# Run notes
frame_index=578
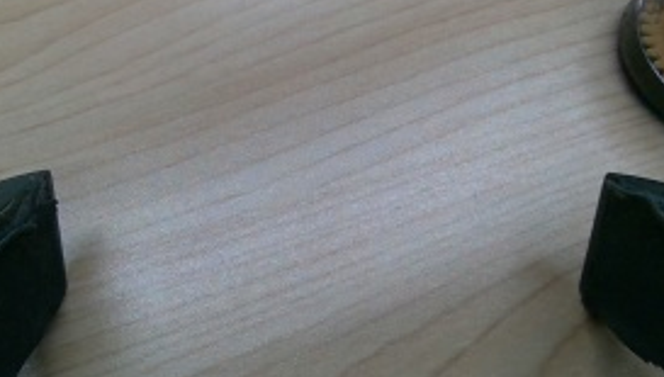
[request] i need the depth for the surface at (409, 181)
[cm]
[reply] 10.7 centimetres
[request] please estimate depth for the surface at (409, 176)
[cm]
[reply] 10.7 centimetres
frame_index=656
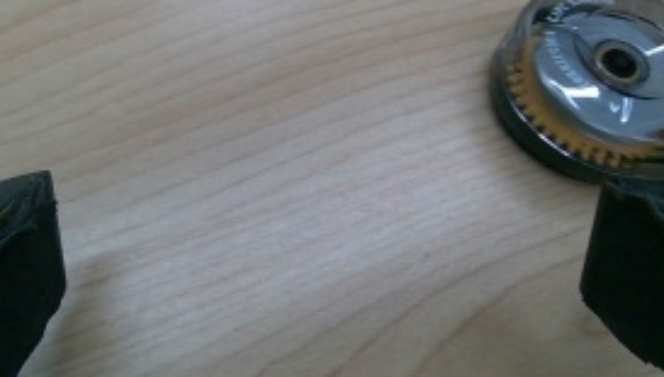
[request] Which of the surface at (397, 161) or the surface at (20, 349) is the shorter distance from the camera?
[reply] the surface at (20, 349)
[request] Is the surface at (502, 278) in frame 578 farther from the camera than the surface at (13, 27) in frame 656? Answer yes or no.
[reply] no
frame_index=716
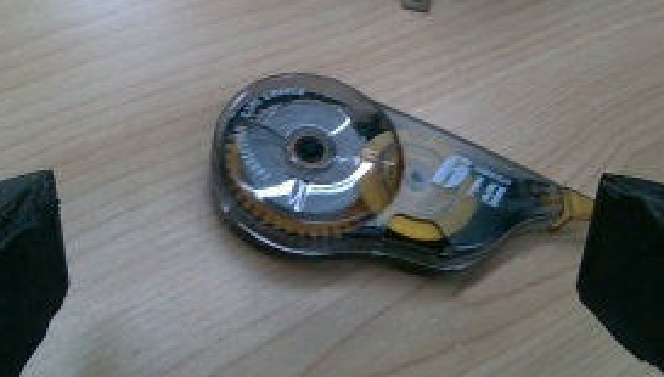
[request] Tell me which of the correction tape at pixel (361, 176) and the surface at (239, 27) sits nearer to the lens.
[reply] the correction tape at pixel (361, 176)
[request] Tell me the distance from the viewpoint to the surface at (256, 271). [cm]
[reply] 12.7 centimetres
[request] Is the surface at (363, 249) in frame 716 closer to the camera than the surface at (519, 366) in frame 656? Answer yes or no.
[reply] no
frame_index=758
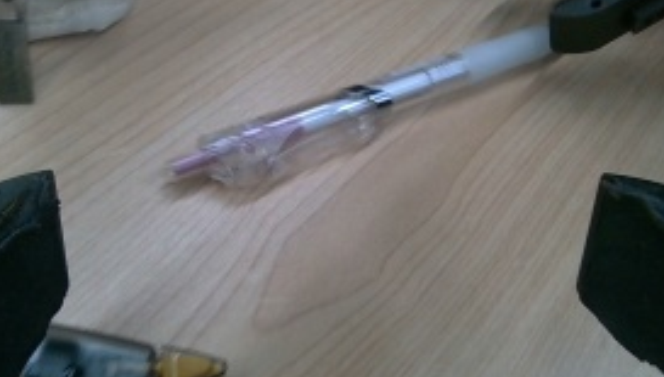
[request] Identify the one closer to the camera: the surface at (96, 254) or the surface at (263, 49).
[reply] the surface at (96, 254)
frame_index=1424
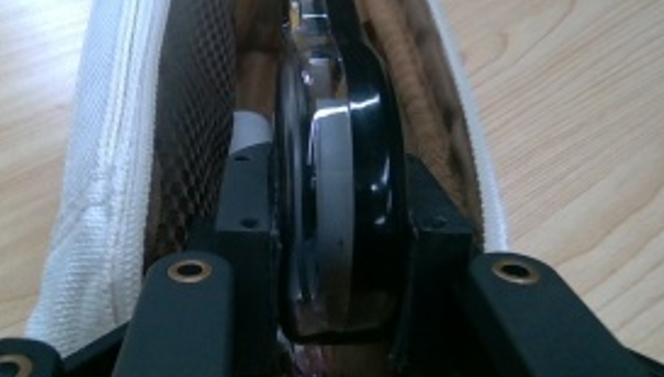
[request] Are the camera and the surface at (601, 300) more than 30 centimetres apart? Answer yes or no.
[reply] no
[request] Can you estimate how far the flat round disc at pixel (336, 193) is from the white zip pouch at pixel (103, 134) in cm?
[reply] 4.5 centimetres
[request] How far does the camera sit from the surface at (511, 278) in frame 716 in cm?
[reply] 14.2 centimetres
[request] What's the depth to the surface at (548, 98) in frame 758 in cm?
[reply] 18.1 centimetres
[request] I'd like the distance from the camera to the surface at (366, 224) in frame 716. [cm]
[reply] 12.5 centimetres
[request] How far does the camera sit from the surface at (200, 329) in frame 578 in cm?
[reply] 9.1 centimetres
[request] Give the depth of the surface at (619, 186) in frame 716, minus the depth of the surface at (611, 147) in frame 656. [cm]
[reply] -3.7 centimetres
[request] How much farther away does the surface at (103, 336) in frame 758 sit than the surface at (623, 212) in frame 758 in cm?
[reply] 2.2 centimetres
